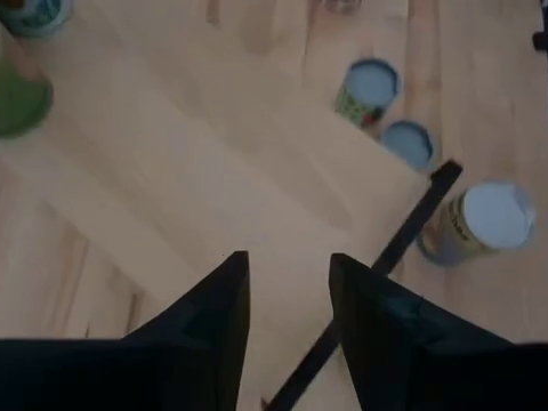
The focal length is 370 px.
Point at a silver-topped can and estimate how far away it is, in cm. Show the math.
Location: (370, 87)
Opposite edges: (346, 76), (389, 105)
Span in pixels = √((389 - 346)² + (105 - 76)²) = 52 px
True span ≈ 5.9 cm
Distance = focal length · true span / span in pixels = 370 · 5.9 / 52 = 42.0 cm
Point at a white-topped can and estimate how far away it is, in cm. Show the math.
Location: (482, 226)
Opposite edges: (466, 190), (483, 253)
Span in pixels = √((483 - 466)² + (253 - 190)²) = 65 px
True span ≈ 5.9 cm
Distance = focal length · true span / span in pixels = 370 · 5.9 / 65 = 33.6 cm
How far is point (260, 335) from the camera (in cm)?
24.5
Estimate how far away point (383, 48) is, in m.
0.50
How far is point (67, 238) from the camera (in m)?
0.40
